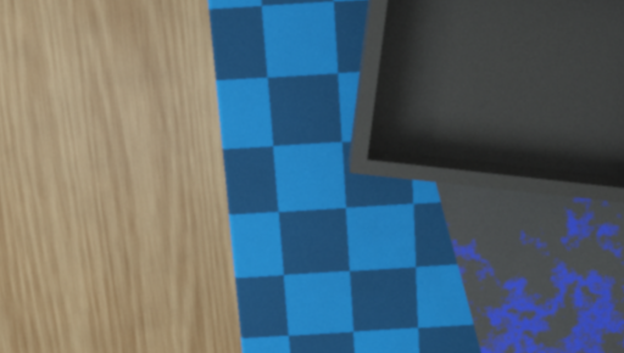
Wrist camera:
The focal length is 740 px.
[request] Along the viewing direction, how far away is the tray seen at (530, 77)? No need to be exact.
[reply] around 15 inches
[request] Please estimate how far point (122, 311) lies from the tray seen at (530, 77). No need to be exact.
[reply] around 35 inches
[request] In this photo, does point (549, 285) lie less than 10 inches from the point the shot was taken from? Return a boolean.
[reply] false
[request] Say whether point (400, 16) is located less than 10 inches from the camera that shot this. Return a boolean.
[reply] false
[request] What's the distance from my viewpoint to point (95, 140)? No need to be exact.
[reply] around 42 inches
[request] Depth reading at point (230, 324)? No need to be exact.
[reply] around 45 inches
